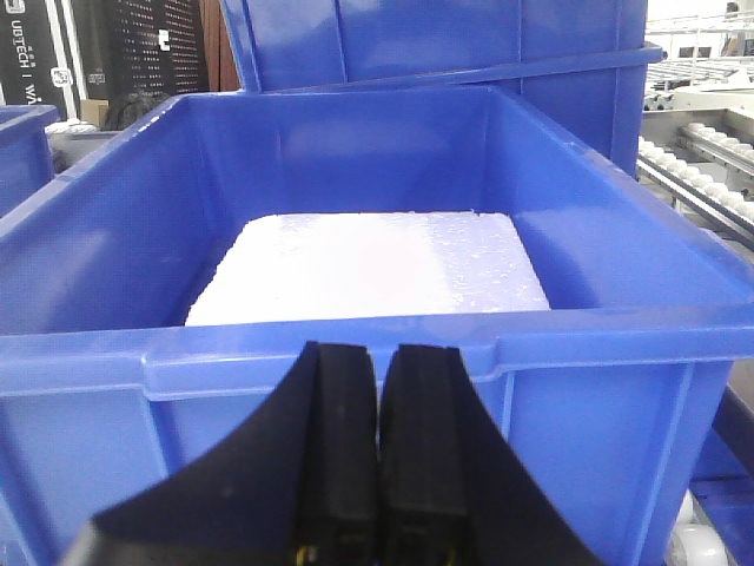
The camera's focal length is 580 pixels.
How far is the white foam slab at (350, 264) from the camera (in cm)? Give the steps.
Real size ≈ 23.9 cm
Edges: (217, 271), (526, 257)
Size in the image = √((526 − 217)² + (271 − 257)²) = 309 px
Distance = focal length × real size ÷ size in the image = 580 × 23.9 ÷ 309 = 44.9 cm
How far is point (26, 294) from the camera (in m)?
0.29
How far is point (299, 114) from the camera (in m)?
0.63
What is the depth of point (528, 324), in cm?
20.6
